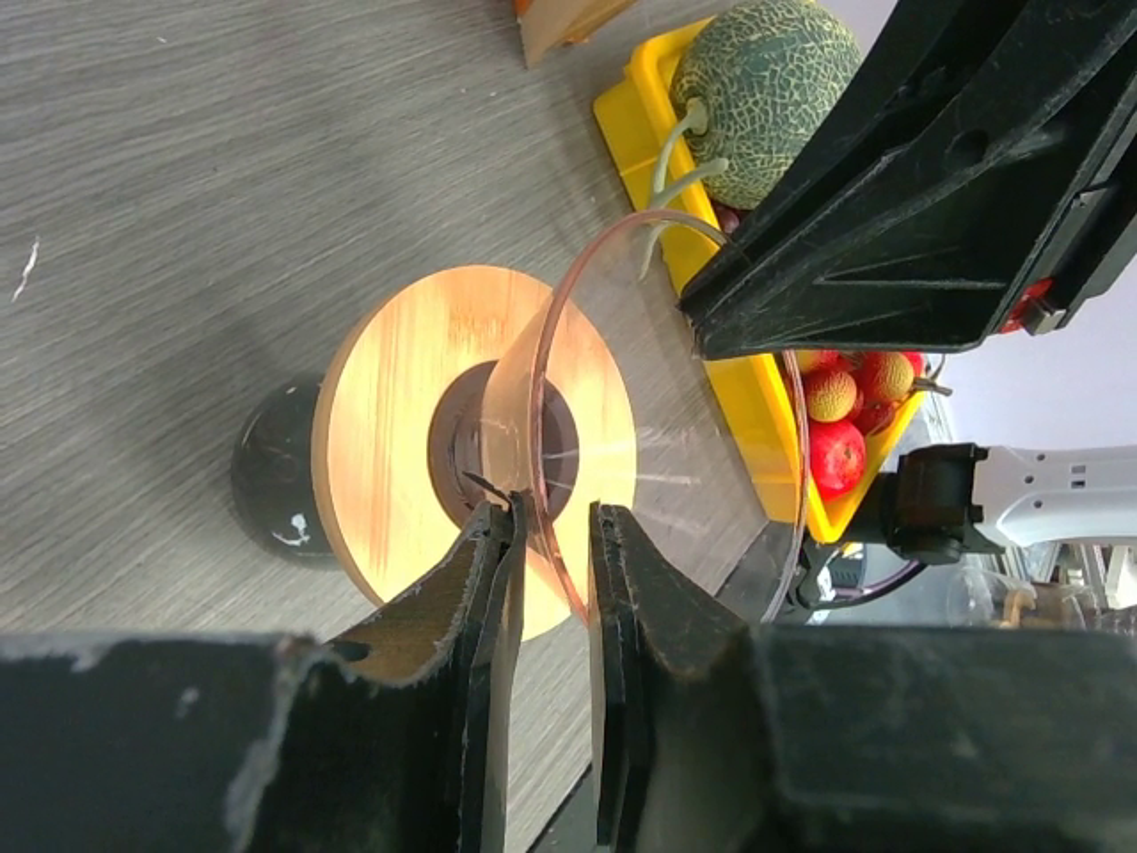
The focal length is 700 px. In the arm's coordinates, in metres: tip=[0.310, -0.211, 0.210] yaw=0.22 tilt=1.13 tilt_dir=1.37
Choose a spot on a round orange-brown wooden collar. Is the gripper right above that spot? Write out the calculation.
Round orange-brown wooden collar: at (455, 320)
Going straight down, the gripper lands at: (409, 510)
Gap right in the image ≈ 0.014 m
Gap up in the image ≈ 0.056 m
Image right, in the arm's axes = (cos(yaw), sin(yaw)) = (cos(0.22), sin(0.22)) = (0.976, 0.218)
Image up, in the arm's axes = (-sin(yaw), cos(yaw)) = (-0.218, 0.976)
Move = gap right · image right + gap up · image up = 0.014 · (0.976, 0.218) + 0.056 · (-0.218, 0.976) = (0.001, 0.058) m
Goal = tip + move = (0.310, -0.211) + (0.001, 0.058) = (0.311, -0.153) m
Length of the move = √(0.001² + 0.058²) = 0.058 m
Lined up (within 0.02 m)? 0.058 ≥ 0.02, so no
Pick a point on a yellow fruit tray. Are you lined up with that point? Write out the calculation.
Yellow fruit tray: at (636, 119)
Going straight down, the gripper lands at: (409, 510)
Gap right in the image ≈ 0.209 m
Gap up in the image ≈ 0.238 m
Image right, in the arm's axes = (cos(yaw), sin(yaw)) = (cos(0.22), sin(0.22)) = (0.976, 0.218)
Image up, in the arm's axes = (-sin(yaw), cos(yaw)) = (-0.218, 0.976)
Move = gap right · image right + gap up · image up = 0.209 · (0.976, 0.218) + 0.238 · (-0.218, 0.976) = (0.152, 0.278) m
Goal = tip + move = (0.310, -0.211) + (0.152, 0.278) = (0.462, 0.067) m
Length of the move = √(0.152² + 0.278²) = 0.317 m
Lined up (within 0.02 m)? 0.317 ≥ 0.02, so no
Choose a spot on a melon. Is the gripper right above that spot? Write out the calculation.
Melon: at (768, 70)
Going straight down, the gripper lands at: (409, 510)
Gap right in the image ≈ 0.218 m
Gap up in the image ≈ 0.233 m
Image right, in the arm's axes = (cos(yaw), sin(yaw)) = (cos(0.22), sin(0.22)) = (0.976, 0.218)
Image up, in the arm's axes = (-sin(yaw), cos(yaw)) = (-0.218, 0.976)
Move = gap right · image right + gap up · image up = 0.218 · (0.976, 0.218) + 0.233 · (-0.218, 0.976) = (0.162, 0.275) m
Goal = tip + move = (0.310, -0.211) + (0.162, 0.275) = (0.472, 0.064) m
Length of the move = √(0.162² + 0.275²) = 0.319 m
Lined up (within 0.02 m)? 0.319 ≥ 0.02, so no
